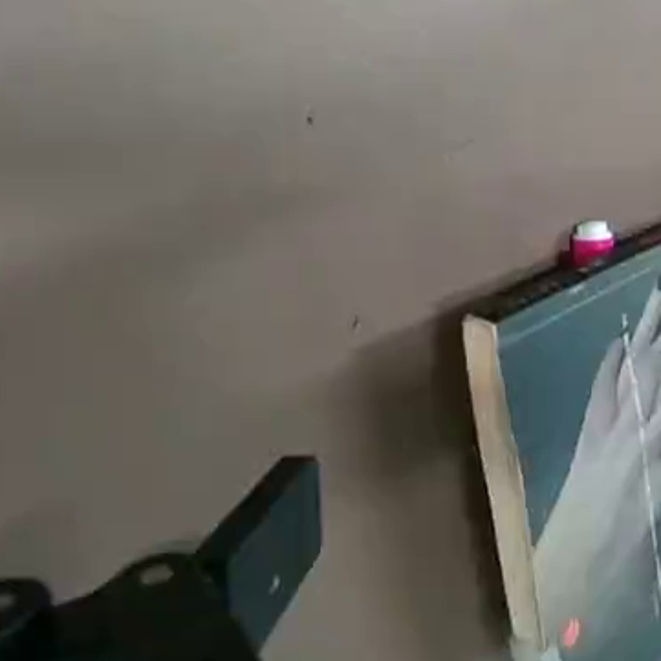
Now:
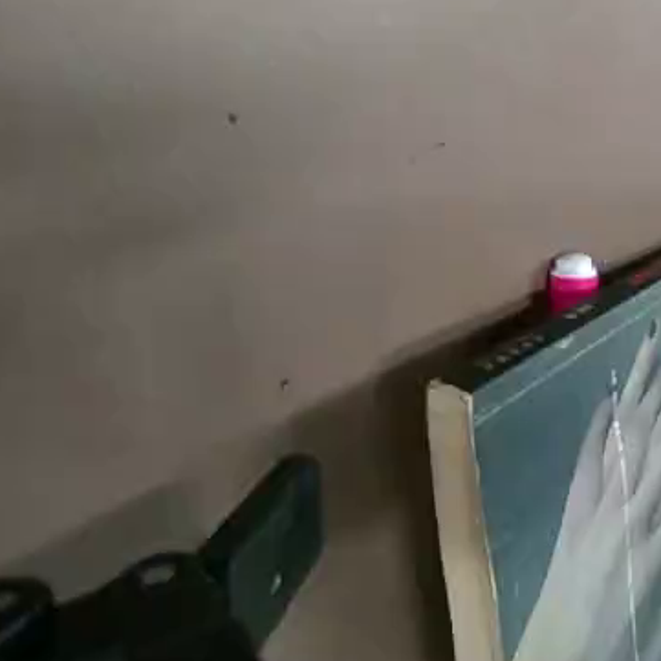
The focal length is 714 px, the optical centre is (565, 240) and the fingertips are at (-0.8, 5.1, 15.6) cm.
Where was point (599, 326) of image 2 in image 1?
[610, 276]
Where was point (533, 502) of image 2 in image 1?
[554, 418]
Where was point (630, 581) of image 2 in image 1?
[649, 494]
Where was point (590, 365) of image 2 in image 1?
[602, 308]
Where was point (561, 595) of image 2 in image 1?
[582, 495]
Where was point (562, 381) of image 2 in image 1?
[577, 319]
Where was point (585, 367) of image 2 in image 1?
[597, 309]
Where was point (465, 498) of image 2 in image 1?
[496, 411]
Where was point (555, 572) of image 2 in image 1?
[575, 475]
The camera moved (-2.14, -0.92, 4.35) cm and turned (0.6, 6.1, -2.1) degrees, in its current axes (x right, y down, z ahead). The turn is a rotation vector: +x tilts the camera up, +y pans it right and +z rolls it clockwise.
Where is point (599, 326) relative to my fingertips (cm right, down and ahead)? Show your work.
Same point in image 1: (610, 276)
Lens distortion: small
Corrected for the turn = (610, 276) rotated by (-0.6, -6.1, 2.1) degrees = (532, 284)
Disparity in x = 532 − 599 = -67 px
Pixels from centre = 532 − 565 = -33 px
Depth = (focal length × move right − pixels from centre × move ahead) ÷ disparity = (714 × (-2.14) − (-33) × 4.35) ÷ (-67) = (-1527.96 − (-143.55)) ÷ (-67) = -1384.41 ÷ (-67) = 20.7 cm
Right of the camera = (x − centre x) × depth ÷ focal length = (599 − 565) × 20.7 ÷ 714 = 1.0 cm
Down from the camera = (y − centre y) × depth ÷ focal length = (326 − 240) × 20.7 ÷ 714 = 2.5 cm
Offset = (right, down, depth) − fingertips = (1.0, 2.5, 20.7) − (-0.8, 5.1, 15.6) = (1.8, -2.6, 5.1) cm
Between the fingers? no
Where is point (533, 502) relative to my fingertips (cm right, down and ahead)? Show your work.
Same point in image 1: (554, 418)
Lens distortion: small
Corrected for the turn = (554, 418) rotated by (-0.6, -6.1, 2.1) degrees = (471, 425)
Disparity in y = 425 − 502 = -77 px
Pixels from centre = 425 − 240 = 185 px
Depth = (focal length × move down − pixels from centre × move ahead) ÷ disparity = (714 × (-0.92) − 185 × 4.35) ÷ (-77) = (-656.88 − 804.75) ÷ (-77) = -1461.63 ÷ (-77) = 19.0 cm
Right of the camera = (x − centre x) × depth ÷ focal length = (533 − 565) × 19.0 ÷ 714 = -0.9 cm
Down from the camera = (y − centre y) × depth ÷ focal length = (502 − 240) × 19.0 ÷ 714 = 7.0 cm
Offset = (right, down, depth) − fingertips = (-0.9, 7.0, 19.0) − (-0.8, 5.1, 15.6) = (-0.1, 1.9, 3.4) cm
Between the fingers? no
